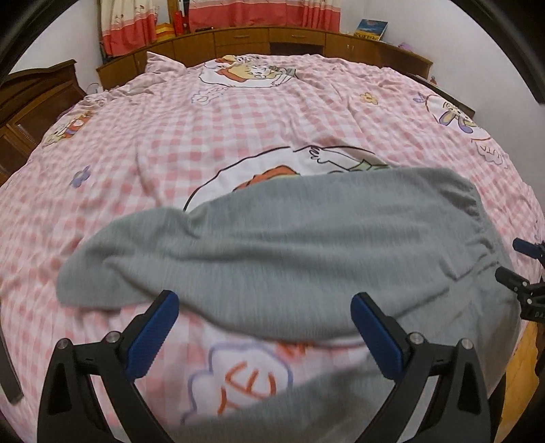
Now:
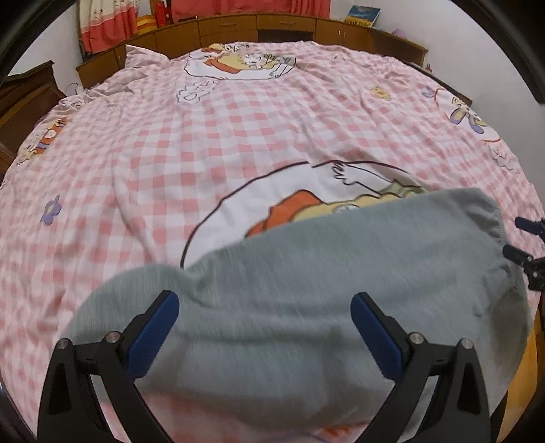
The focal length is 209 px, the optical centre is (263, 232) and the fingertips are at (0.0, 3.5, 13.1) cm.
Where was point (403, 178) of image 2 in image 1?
[371, 158]
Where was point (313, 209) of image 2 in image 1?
[287, 175]
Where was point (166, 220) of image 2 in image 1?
[175, 183]
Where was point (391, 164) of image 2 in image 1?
[362, 148]
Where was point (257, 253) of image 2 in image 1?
[239, 201]
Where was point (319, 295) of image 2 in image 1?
[281, 227]
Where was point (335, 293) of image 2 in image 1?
[294, 226]
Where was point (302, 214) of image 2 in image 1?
[276, 177]
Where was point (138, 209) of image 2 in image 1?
[155, 174]
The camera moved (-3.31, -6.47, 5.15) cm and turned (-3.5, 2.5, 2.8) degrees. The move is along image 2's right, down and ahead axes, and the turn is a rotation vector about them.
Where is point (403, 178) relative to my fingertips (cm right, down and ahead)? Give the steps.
Same point in image 1: (371, 158)
Lens distortion: too large to triangulate
Estimated depth ~ 21.3 cm
Right of the camera ~ 17.6 cm
Down from the camera ~ -6.9 cm
From the fingertips = (right, down, depth) - fingertips = (17.6, -6.9, 21.3) - (0.0, 3.5, 13.1) = (17.6, -10.4, 8.2) cm
Between the fingers? no
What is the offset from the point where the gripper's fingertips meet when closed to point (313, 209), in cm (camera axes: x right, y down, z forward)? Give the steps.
Same point in image 1: (287, 175)
Lens distortion: small
Corrected for the turn = (287, 175) rotated by (3.5, -2.5, -2.8) degrees = (275, 160)
Disparity in y = 160 - 209 = -49 px
Pixels from centre = 160 - 232 = -72 px
Depth = (focal length * move down - pixels from centre * move ahead) / disparity = (209 * (-6.47) - (-72) * 5.15) / (-49) = (-1352.23 - (-370.8)) / (-49) = -981.43 / (-49) = 20.0 cm
Right of the camera ~ 5.0 cm
Down from the camera ~ -2.3 cm
From the fingertips = (right, down, depth) - fingertips = (5.0, -2.3, 20.0) - (0.0, 3.5, 13.1) = (5.0, -5.8, 6.9) cm
Between the fingers? no
